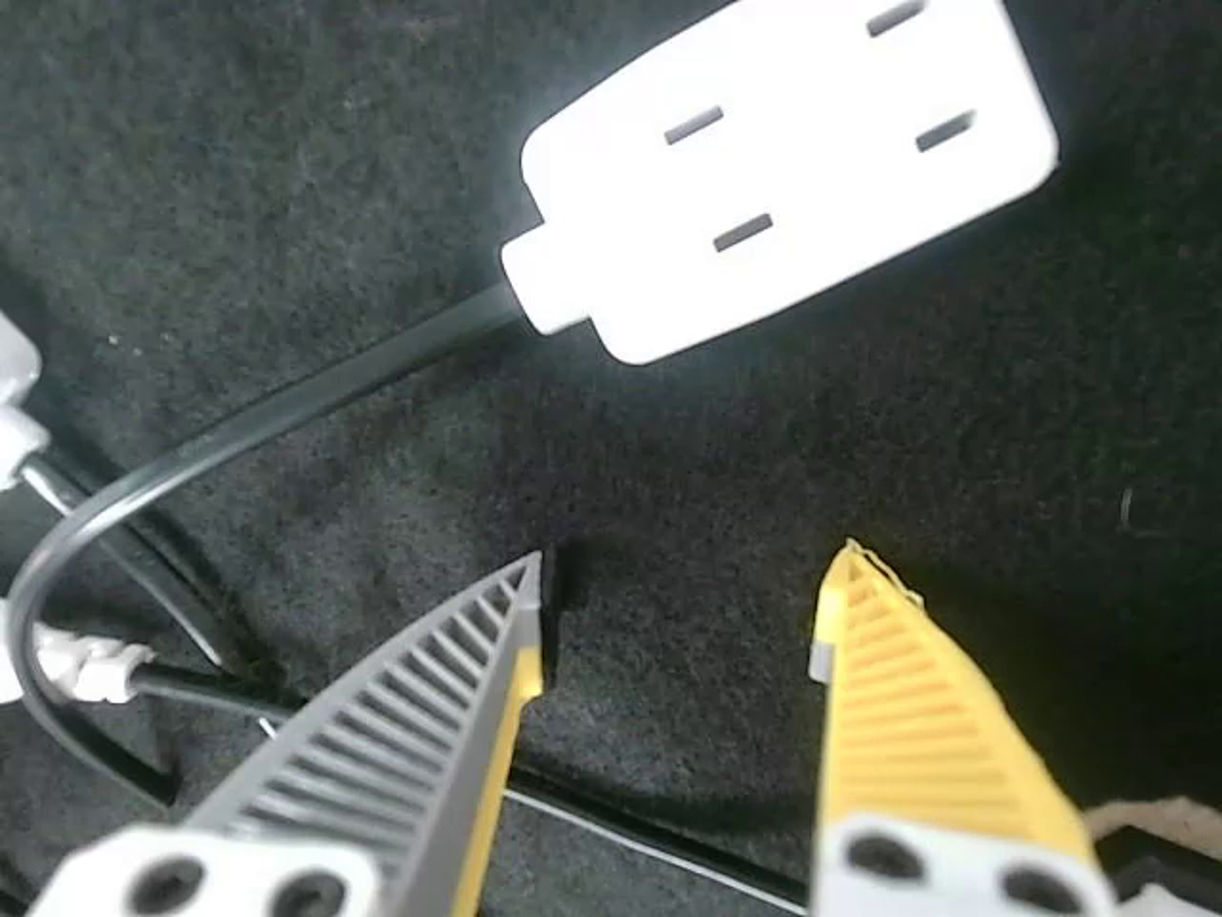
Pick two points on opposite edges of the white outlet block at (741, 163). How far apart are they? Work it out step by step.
Real size ≈ 5.7 cm
Edge pixels: (508, 274), (1014, 35)
Size in pixels = √((1014 - 508)² + (274 - 35)²) = 560 px
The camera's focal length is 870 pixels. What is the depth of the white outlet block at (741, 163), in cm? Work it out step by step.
Distance = focal length × real size / size in pixels = 870 × 5.7 / 560 = 8.9 cm
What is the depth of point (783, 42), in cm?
8.8
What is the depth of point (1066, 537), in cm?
11.4
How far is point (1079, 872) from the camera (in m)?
0.070
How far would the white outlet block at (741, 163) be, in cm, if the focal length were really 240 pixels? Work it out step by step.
Distance = focal length × real size / size in pixels = 240 × 5.7 / 560 = 2.4 cm
